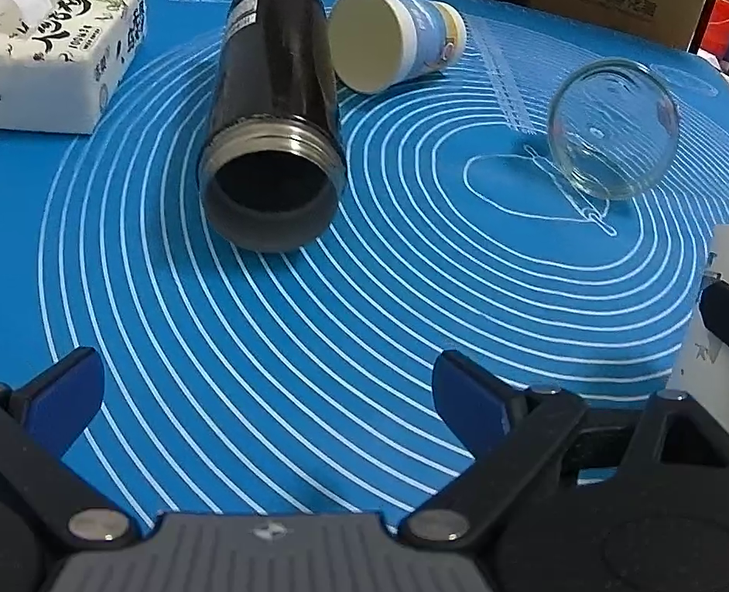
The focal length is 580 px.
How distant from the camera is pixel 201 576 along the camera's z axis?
0.054 m

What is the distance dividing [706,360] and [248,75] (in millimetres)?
230

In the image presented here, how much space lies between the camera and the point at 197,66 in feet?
1.207

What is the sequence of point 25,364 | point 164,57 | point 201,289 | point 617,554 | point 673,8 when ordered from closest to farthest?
point 617,554 → point 25,364 → point 201,289 → point 164,57 → point 673,8

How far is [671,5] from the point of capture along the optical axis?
596 millimetres

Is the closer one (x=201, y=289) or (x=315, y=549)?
(x=315, y=549)

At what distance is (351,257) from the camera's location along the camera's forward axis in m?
0.268

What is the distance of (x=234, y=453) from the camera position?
0.193 meters

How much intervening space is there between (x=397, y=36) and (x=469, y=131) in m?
0.077

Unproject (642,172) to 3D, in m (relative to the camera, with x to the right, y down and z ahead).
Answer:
(0.174, -0.069, 0.324)

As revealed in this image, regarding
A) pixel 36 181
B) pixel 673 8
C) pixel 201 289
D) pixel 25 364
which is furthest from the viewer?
pixel 673 8

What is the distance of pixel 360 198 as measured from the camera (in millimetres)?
298

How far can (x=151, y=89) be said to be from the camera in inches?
13.31

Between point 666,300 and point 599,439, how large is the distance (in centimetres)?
22.6

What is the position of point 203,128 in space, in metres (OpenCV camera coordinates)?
(-0.093, -0.097, 0.317)

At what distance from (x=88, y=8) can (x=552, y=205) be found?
303mm

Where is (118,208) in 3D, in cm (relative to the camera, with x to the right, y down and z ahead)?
(-12.0, -4.1, 26.2)

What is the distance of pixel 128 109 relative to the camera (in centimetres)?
32.0

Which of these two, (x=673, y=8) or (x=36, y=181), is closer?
(x=36, y=181)

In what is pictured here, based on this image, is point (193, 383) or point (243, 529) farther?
point (193, 383)

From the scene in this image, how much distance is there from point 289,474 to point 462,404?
85mm

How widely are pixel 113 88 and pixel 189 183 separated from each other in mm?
100

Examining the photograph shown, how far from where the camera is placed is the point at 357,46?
0.356 meters
